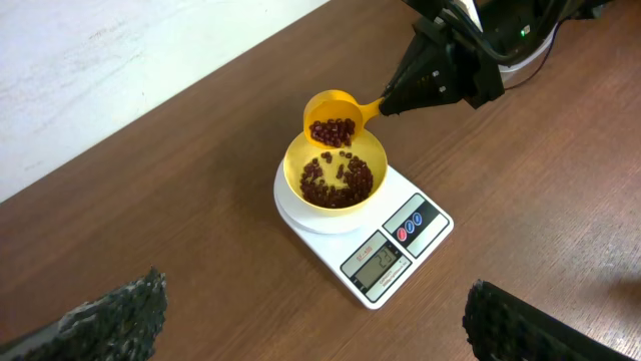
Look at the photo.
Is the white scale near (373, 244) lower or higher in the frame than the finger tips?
higher
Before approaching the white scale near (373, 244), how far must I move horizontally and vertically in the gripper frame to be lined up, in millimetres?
right by 62, then down by 167
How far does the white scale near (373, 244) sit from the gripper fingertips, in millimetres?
304
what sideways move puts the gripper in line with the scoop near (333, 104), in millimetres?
right by 12
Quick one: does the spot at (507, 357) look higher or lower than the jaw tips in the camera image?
lower
